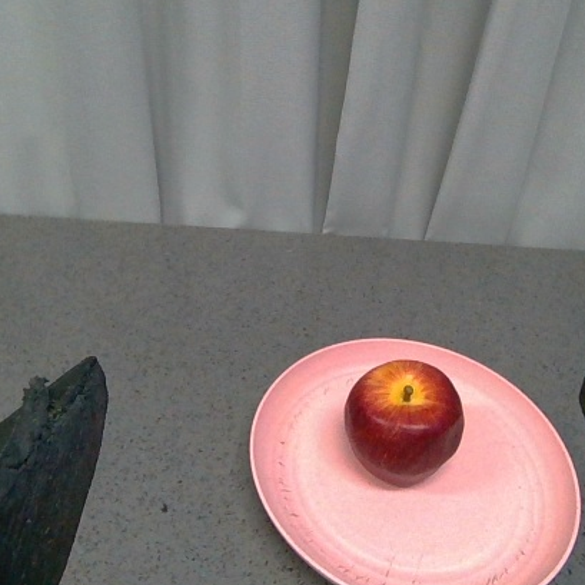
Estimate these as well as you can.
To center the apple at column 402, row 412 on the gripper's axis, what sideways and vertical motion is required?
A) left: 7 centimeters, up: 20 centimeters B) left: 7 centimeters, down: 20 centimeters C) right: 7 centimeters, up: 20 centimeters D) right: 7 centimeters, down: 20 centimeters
D
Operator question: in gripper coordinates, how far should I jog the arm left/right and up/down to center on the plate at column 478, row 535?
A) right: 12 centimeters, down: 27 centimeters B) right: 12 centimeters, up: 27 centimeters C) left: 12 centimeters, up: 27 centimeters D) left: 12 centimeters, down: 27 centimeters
A
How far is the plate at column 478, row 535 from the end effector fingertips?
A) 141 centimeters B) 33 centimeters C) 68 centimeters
B
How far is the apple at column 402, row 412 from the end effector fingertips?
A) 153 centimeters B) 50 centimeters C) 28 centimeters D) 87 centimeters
C
